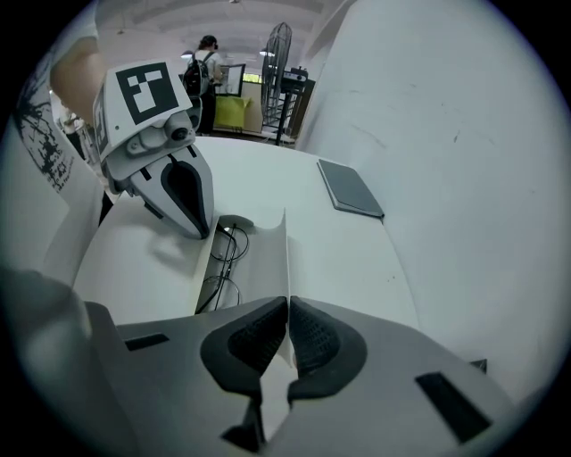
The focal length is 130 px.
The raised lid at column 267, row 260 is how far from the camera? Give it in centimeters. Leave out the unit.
18.1
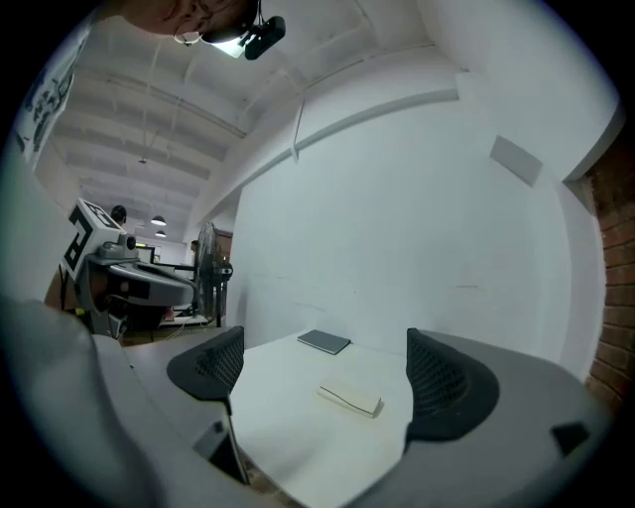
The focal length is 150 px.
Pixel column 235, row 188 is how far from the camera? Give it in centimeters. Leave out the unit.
190.1
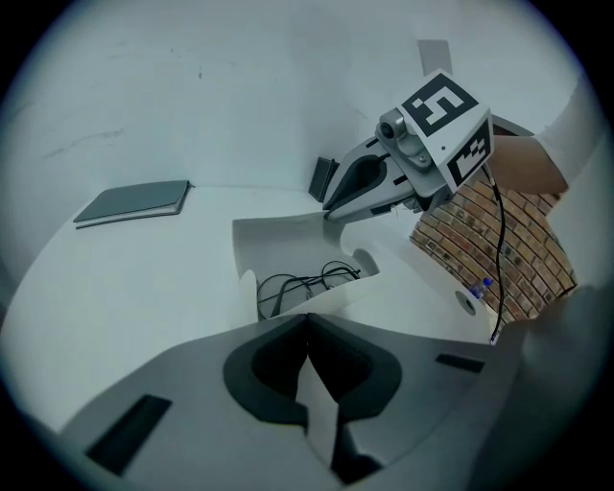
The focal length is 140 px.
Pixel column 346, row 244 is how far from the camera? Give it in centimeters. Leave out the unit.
26.4
